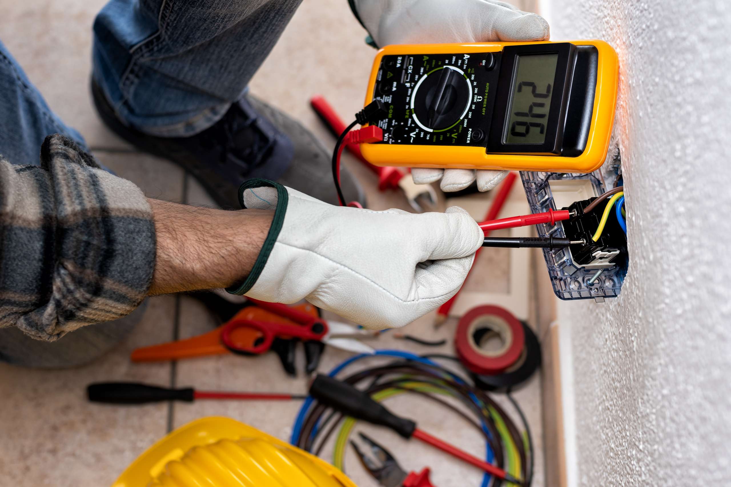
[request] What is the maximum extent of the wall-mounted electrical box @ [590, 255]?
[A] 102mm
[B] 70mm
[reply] [A] 102mm
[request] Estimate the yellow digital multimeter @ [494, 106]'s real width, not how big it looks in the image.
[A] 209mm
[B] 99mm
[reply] [B] 99mm
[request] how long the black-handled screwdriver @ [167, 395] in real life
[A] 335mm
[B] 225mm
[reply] [B] 225mm
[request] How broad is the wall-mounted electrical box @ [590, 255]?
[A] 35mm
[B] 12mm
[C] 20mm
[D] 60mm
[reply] [D] 60mm
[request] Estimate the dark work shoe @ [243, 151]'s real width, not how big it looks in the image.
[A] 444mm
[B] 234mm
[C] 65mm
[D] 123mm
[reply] [D] 123mm
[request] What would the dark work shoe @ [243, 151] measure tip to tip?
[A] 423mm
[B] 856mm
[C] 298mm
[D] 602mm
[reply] [C] 298mm
